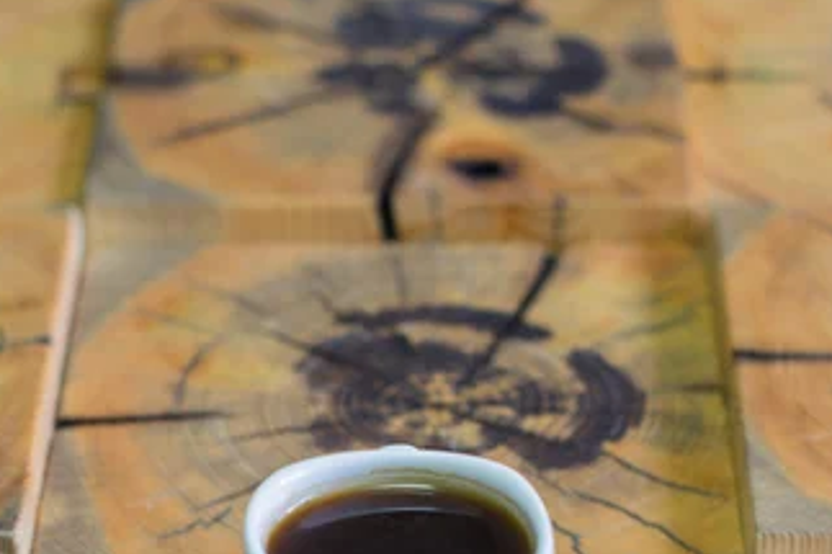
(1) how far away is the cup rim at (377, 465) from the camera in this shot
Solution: ~59.7 cm.
